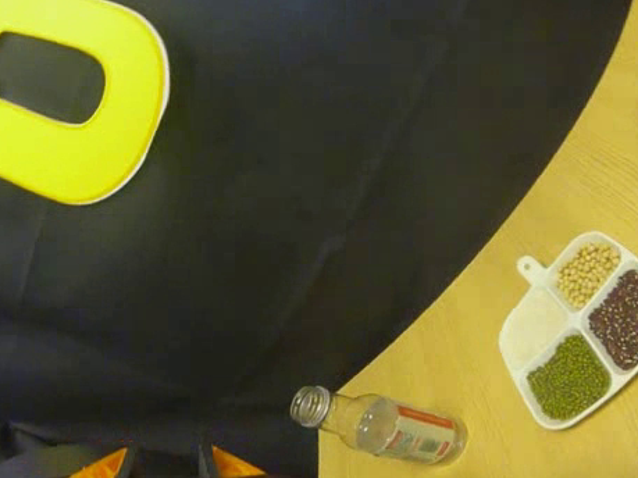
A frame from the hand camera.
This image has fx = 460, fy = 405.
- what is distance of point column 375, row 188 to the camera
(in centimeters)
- 54.3 cm
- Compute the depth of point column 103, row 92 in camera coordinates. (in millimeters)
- 446 mm
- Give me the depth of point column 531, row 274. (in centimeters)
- 46.3 cm
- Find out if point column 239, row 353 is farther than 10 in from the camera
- yes
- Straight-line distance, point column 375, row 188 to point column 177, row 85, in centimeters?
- 27.1 cm
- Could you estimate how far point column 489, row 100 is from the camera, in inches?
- 19.7 in
